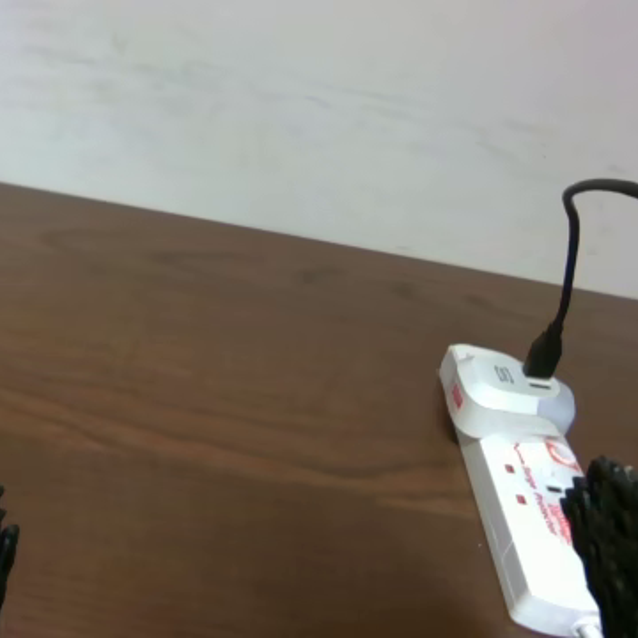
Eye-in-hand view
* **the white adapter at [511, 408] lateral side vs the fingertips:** right
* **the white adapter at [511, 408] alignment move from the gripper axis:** 13.4cm to the right / 11.0cm down
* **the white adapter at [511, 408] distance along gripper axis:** 20.2cm
